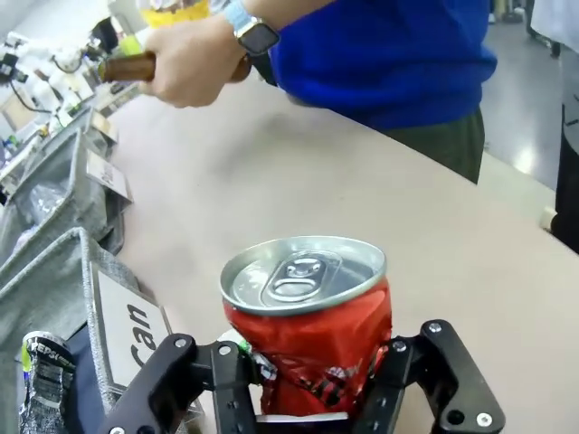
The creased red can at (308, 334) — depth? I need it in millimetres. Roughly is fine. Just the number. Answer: 91
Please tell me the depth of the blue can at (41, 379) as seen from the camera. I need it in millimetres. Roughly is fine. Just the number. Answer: 204
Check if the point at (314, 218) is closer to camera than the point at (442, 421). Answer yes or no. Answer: No
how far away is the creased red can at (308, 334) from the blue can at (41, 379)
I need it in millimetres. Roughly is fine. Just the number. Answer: 271
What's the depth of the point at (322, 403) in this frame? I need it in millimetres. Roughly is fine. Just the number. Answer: 92
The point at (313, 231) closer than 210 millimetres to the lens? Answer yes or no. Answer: No
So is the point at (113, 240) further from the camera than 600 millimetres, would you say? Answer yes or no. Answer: No
